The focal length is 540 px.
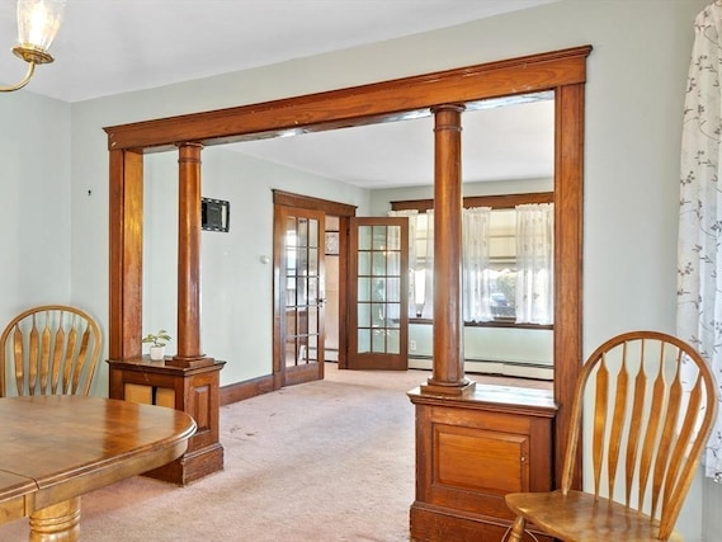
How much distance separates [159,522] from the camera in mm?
2712

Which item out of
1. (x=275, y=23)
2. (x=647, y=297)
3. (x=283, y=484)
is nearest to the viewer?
(x=647, y=297)

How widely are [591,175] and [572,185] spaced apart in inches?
3.4

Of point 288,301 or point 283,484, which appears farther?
point 288,301

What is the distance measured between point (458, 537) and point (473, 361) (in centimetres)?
445

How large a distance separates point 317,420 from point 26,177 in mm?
2801

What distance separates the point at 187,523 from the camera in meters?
2.69

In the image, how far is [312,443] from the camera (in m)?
3.98

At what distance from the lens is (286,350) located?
5966mm

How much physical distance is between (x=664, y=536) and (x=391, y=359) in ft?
18.0

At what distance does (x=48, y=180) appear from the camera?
146 inches

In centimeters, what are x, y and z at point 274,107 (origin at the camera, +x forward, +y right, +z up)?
(305, -48, 92)

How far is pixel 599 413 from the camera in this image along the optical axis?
6.13ft

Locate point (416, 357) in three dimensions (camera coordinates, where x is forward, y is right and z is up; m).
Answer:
(7.17, 0.74, -1.15)

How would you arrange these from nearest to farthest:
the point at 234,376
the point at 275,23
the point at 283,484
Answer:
the point at 275,23 → the point at 283,484 → the point at 234,376

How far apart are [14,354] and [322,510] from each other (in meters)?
1.99

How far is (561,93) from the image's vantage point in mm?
2329

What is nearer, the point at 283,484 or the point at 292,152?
the point at 283,484

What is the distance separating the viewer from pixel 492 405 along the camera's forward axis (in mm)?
2377

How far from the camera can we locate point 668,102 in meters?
2.14

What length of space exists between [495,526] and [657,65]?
205 cm

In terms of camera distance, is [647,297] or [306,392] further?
[306,392]

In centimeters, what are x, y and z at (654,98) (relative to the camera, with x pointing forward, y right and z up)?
(217, 119, 70)
